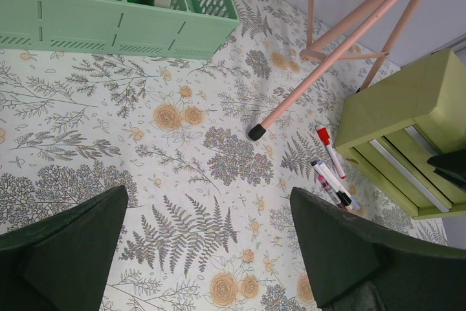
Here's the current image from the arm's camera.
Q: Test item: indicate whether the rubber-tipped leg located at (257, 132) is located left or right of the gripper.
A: right
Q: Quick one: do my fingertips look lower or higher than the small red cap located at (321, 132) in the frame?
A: lower
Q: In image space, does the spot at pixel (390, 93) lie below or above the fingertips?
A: above
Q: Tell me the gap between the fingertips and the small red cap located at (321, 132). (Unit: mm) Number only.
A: 446
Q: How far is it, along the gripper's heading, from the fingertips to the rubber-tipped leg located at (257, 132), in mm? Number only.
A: 230
